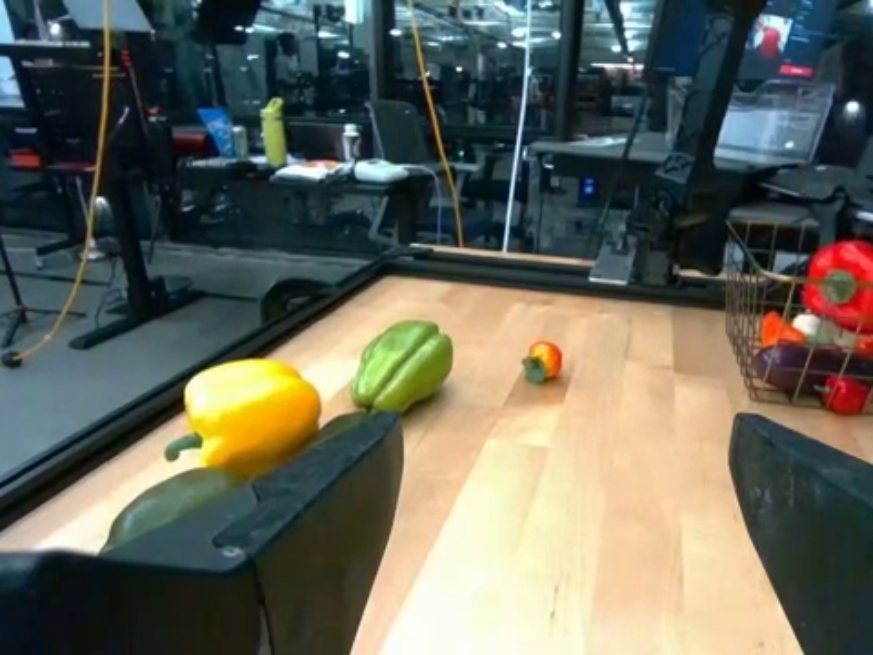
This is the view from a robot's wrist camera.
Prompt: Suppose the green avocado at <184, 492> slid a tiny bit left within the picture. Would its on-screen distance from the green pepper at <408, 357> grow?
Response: yes

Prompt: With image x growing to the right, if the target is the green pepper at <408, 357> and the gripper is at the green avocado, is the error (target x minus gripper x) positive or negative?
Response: positive

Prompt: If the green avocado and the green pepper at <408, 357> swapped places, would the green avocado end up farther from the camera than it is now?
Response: yes

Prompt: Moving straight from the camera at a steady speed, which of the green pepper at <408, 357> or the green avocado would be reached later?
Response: the green pepper

